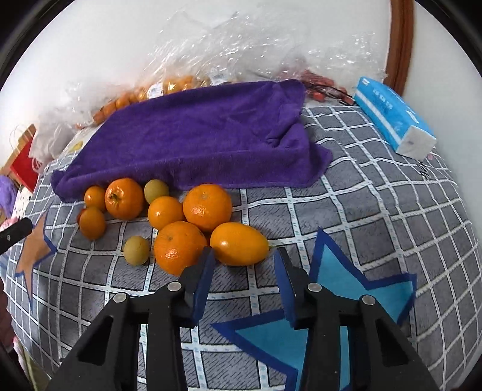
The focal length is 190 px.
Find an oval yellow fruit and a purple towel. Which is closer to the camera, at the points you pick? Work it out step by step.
Oval yellow fruit: at (238, 244), depth: about 12.1 cm
Purple towel: at (231, 136), depth: about 22.0 cm
Comparison: 12.1 < 22.0
Closer to the camera: oval yellow fruit
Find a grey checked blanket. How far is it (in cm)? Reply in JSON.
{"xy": [394, 212], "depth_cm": 14.1}
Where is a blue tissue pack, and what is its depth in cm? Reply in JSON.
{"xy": [382, 98], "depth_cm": 18.9}
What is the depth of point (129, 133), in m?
0.262
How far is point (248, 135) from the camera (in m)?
0.207
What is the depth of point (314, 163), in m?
0.181
